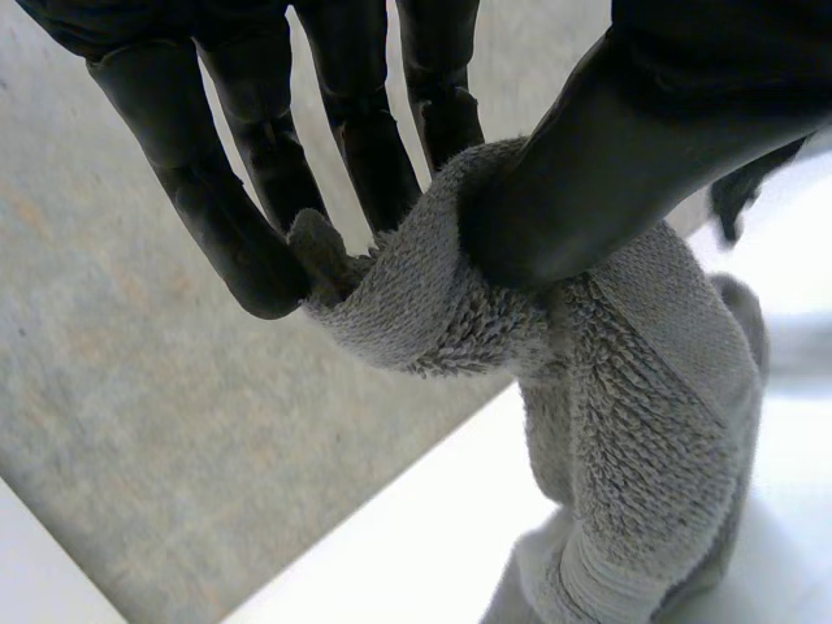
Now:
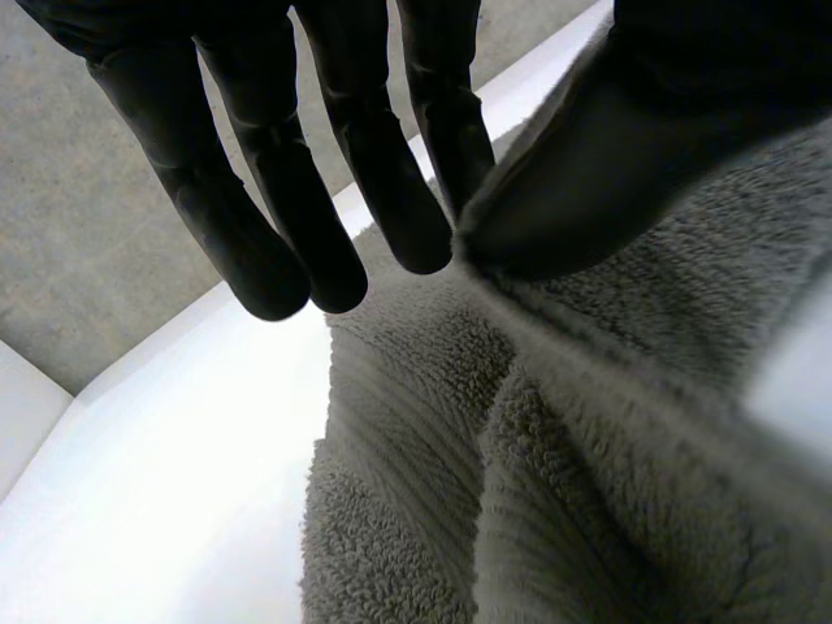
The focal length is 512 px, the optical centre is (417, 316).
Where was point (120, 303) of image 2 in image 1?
[229, 560]
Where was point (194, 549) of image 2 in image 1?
out of view
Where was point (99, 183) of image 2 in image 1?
[228, 444]
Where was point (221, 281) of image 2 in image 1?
[328, 533]
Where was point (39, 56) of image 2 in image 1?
[198, 341]
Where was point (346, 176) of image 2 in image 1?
[448, 425]
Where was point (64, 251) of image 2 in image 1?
[187, 509]
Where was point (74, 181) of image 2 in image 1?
[207, 443]
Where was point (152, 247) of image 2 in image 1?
[267, 502]
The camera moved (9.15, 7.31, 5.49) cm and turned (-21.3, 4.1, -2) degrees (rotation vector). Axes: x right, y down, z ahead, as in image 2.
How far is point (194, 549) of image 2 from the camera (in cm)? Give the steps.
Same point in image 1: out of view, so can't triangulate
Estimated depth: about 27.2 cm
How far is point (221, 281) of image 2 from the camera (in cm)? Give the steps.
Same point in image 1: (328, 533)
Lens distortion: small
With the camera's turn undone = (328, 533) rotated by (21.3, -4.1, 2) degrees = (294, 329)
Disparity in x = 294 - 221 = 73 px
Pixels from centre = 294 - 417 = -123 px
Depth = (focal length * move right - pixels from centre * move ahead) / disparity = (512 * 9.15 - (-123) * 5.49) / 73 = (4684.8 - (-675.27)) / 73 = 5360.07 / 73 = 73.4 cm
